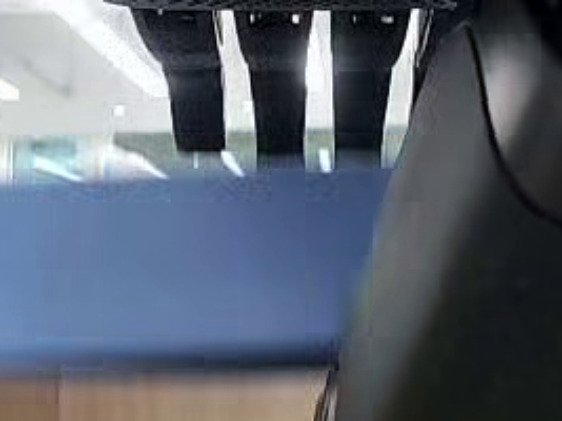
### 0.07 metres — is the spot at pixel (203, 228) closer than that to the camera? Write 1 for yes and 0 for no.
0

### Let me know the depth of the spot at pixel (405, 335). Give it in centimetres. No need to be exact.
Somewhere near 7 centimetres.

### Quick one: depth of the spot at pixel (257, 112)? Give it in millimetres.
I'd estimate 145 millimetres.

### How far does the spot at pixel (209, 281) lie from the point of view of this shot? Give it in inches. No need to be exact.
It's roughly 5 inches from the lens.

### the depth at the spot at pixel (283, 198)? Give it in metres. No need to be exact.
It's about 0.13 metres away.

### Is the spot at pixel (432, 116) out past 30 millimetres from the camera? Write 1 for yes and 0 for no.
1

